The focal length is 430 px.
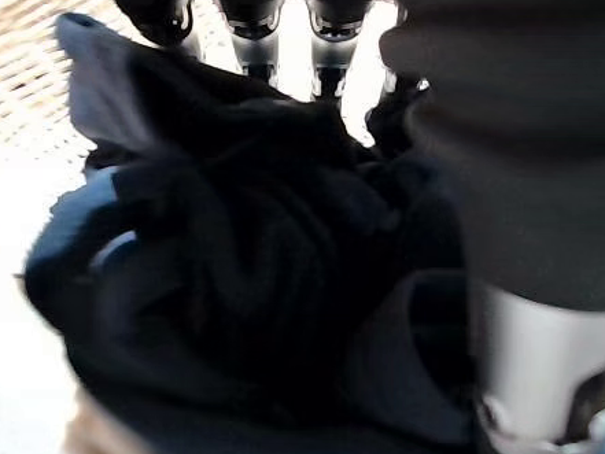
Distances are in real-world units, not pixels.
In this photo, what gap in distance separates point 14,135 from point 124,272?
0.537 feet

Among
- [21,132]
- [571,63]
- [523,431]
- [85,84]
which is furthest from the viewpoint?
[21,132]

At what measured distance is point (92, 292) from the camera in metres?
0.091

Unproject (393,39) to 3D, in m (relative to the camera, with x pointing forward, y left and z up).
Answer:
(0.066, -0.013, 0.028)

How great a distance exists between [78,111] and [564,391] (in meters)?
0.131

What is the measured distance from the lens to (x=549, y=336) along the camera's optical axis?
0.070 metres

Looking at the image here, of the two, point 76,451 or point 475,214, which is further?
point 76,451

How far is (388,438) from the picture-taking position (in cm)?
8.7

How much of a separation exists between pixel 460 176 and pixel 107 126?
0.092m

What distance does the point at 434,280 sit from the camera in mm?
93

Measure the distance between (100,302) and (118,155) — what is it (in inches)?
1.77

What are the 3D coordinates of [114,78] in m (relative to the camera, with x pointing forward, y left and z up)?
(0.108, 0.048, 0.037)

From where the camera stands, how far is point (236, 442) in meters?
0.083

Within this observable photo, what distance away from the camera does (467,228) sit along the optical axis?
71 millimetres

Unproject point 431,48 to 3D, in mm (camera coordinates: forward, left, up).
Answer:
(60, -17, 24)

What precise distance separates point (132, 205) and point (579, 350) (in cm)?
9.2

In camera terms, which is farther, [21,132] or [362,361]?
[21,132]

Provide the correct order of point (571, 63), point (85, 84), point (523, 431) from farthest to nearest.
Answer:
point (85, 84) → point (523, 431) → point (571, 63)

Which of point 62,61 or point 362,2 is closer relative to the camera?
point 362,2

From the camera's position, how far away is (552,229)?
61mm

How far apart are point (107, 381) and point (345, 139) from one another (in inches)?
3.47

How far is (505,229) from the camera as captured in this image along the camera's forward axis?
0.065 meters

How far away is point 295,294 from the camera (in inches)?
4.06
